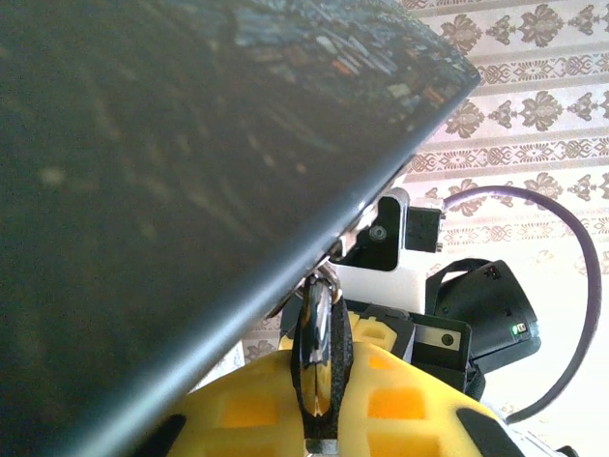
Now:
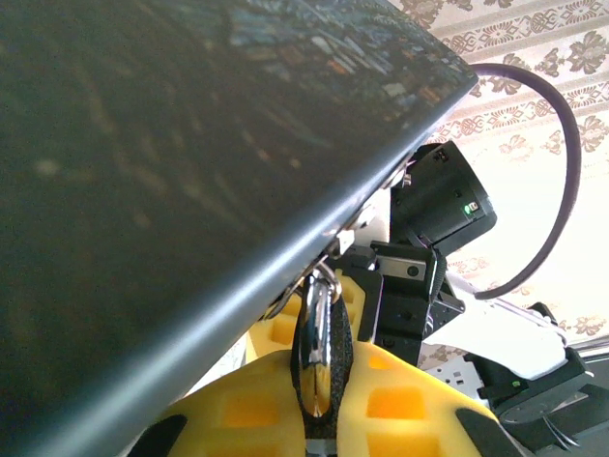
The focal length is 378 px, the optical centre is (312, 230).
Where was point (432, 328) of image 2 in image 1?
hidden
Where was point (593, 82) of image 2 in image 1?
out of view
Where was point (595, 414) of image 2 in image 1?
out of view
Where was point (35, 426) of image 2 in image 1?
on the gripper
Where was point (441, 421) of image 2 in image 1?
on the gripper
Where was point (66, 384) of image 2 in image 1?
on the gripper
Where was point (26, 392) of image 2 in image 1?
on the gripper
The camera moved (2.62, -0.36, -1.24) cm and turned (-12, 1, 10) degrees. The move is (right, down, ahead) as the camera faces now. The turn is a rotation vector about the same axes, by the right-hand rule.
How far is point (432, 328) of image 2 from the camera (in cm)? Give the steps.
Same point in image 1: hidden, so can't triangulate
Depth by eye: about 31.7 cm
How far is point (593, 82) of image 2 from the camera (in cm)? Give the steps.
Same point in image 1: out of view, so can't triangulate
Depth by eye: about 65.9 cm
